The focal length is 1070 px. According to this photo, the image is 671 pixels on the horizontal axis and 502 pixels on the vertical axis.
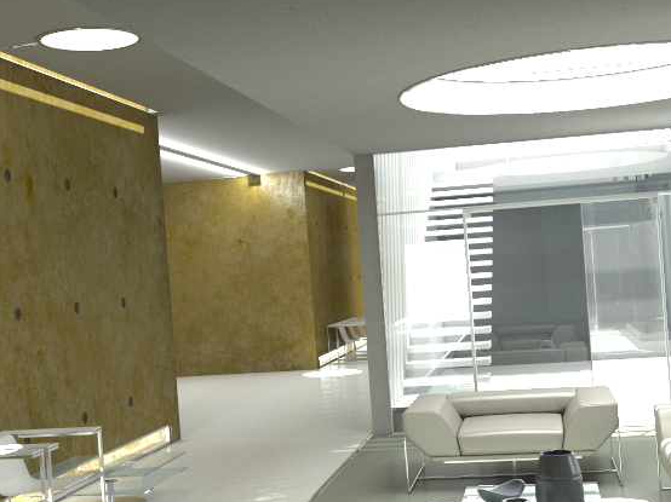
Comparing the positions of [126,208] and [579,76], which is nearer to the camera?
[579,76]

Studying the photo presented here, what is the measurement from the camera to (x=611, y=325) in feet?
32.4

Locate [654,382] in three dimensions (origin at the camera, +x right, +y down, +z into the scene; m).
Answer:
(2.93, 1.21, 9.80)

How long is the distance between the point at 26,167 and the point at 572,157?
491 cm

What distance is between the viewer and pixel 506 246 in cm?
1005

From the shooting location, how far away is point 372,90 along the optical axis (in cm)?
668

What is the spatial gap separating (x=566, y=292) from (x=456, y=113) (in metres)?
2.78

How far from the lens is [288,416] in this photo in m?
12.1

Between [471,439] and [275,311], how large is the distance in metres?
10.6

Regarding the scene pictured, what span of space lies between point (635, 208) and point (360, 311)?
42.0 feet

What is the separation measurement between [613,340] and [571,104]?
2.69 m

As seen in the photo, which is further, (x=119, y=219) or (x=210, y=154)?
(x=210, y=154)

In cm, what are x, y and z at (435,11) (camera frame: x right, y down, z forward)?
(44, -105, 473)

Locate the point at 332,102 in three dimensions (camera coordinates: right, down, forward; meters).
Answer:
(-0.02, -0.97, 7.04)

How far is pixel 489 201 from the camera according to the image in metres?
10.1

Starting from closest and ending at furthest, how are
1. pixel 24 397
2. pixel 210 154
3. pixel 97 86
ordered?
pixel 24 397 < pixel 97 86 < pixel 210 154

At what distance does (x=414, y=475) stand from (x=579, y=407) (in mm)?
1496

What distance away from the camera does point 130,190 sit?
1009 centimetres

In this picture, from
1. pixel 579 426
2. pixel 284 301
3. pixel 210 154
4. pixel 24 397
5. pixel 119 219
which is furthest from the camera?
pixel 284 301

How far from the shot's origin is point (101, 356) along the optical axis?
9125 mm

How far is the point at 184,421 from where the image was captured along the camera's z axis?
40.3ft

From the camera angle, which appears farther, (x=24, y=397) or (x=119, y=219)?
(x=119, y=219)

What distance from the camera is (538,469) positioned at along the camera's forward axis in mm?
5864
